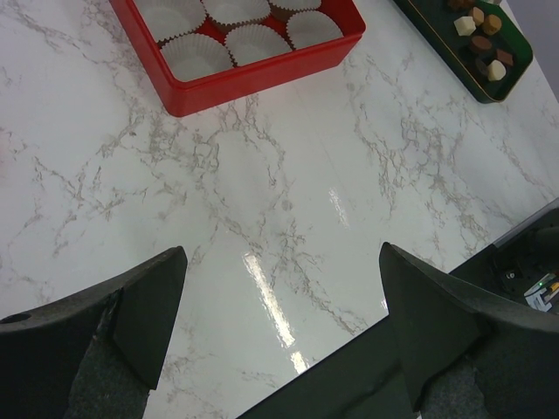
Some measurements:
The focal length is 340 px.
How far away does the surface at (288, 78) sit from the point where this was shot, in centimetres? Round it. 42 centimetres from the camera.
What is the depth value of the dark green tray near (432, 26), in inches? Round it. Estimated at 21 inches.
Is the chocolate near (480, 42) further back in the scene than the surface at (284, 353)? yes
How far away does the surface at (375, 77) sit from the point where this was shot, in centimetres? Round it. It's 48 centimetres away.
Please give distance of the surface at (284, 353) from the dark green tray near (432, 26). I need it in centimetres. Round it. 54 centimetres
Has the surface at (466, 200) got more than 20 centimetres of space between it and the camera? yes
